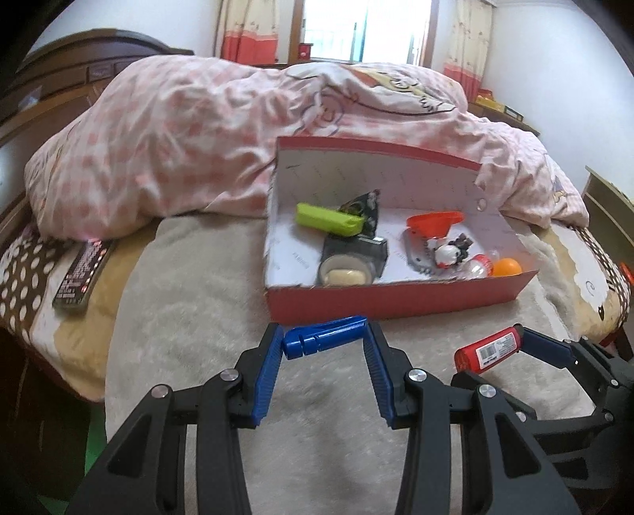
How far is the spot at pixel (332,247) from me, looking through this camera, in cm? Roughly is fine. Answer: Approximately 23 cm.
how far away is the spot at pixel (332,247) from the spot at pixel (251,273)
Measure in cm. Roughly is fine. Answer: Approximately 8 cm.
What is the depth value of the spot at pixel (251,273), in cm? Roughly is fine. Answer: Approximately 22 cm.
